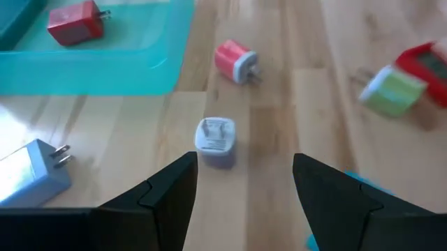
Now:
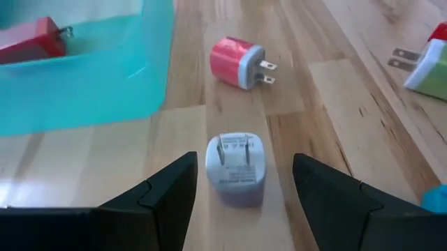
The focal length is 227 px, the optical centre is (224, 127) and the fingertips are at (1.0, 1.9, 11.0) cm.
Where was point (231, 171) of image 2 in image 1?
[209, 142]
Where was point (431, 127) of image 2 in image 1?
[367, 133]
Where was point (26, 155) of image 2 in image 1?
[73, 112]
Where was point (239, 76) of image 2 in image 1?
[234, 74]
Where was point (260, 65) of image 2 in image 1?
[252, 67]
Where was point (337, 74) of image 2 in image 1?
[312, 81]
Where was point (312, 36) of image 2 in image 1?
[303, 44]
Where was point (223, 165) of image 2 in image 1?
[206, 137]
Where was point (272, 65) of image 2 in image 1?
[256, 71]
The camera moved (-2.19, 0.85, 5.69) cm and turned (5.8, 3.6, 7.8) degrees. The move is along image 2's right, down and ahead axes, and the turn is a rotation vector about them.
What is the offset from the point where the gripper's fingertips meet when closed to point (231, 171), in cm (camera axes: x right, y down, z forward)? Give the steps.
Same point in image 1: (209, 142)
Lens distortion: small
Corrected for the turn = (209, 142) rotated by (-5.8, -3.6, -7.8) degrees = (198, 168)
Disparity in x = 198 - 231 = -33 px
Pixels from centre = 198 - 224 = -26 px
Depth = (focal length * move right - pixels from centre * move ahead) / disparity = (227 * (-2.19) - (-26) * 5.69) / (-33) = (-497.13 - (-147.94)) / (-33) = -349.19 / (-33) = 10.6 cm
Right of the camera = (x - centre x) * depth / focal length = (231 - 224) * 10.6 / 227 = 0.3 cm
Down from the camera = (y - centre y) * depth / focal length = (171 - 127) * 10.6 / 227 = 2.1 cm
Offset = (right, down, depth) - fingertips = (0.3, 2.1, 10.6) - (1.0, 1.9, 11.0) = (-0.7, 0.2, -0.4) cm
Between the fingers? yes
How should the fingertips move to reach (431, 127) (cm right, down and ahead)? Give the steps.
Same point in image 1: (367, 133)
Lens distortion: small
Corrected for the turn = (367, 133) rotated by (-5.8, -3.6, -7.8) degrees = (349, 137)
Disparity in x = 349 - 431 = -82 px
Pixels from centre = 349 - 224 = 125 px
Depth = (focal length * move right - pixels from centre * move ahead) / disparity = (227 * (-2.19) - 125 * 5.69) / (-82) = (-497.13 - 711.25) / (-82) = -1208.38 / (-82) = 14.7 cm
Right of the camera ~ 13.6 cm
Down from the camera ~ 0.0 cm
Offset = (right, down, depth) - fingertips = (13.6, 0.0, 14.7) - (1.0, 1.9, 11.0) = (12.6, -1.9, 3.7) cm
Between the fingers? no
